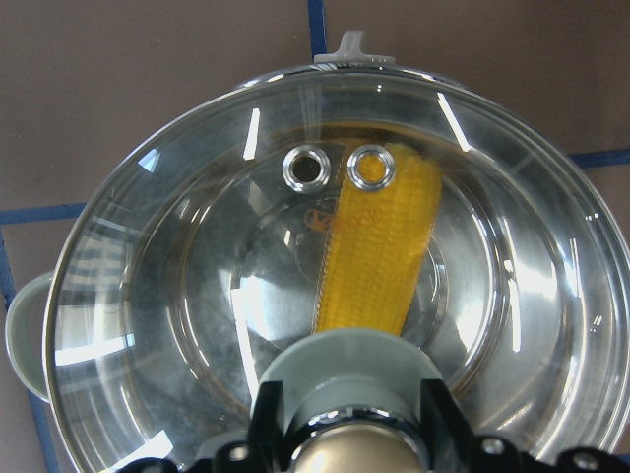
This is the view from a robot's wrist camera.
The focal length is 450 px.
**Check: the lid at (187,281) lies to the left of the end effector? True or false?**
True.

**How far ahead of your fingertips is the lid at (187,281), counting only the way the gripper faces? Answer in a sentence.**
Ignoring sideways offset, the lid at (187,281) is ahead of the fingertips along the tool axis by 10.4 cm.

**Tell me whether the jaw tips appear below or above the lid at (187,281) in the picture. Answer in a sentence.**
In the picture, the jaw tips are below the lid at (187,281).

